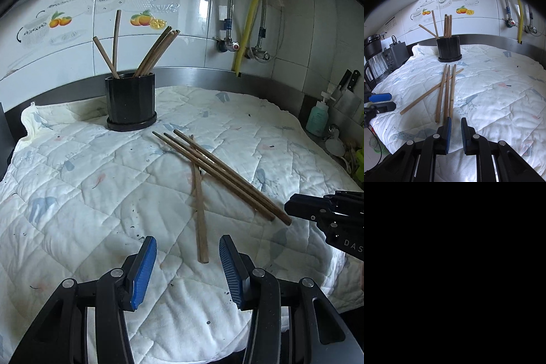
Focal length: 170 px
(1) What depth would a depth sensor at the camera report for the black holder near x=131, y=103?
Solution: 29.8 cm
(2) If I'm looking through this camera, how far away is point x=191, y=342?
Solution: 8.7 cm
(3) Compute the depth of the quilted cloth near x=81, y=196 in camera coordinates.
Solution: 18.9 cm
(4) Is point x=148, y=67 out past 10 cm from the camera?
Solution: yep
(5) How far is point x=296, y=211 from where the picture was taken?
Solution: 15.8 cm
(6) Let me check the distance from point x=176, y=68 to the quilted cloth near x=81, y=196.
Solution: 42.7 cm
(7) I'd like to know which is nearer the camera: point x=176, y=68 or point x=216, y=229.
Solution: point x=216, y=229
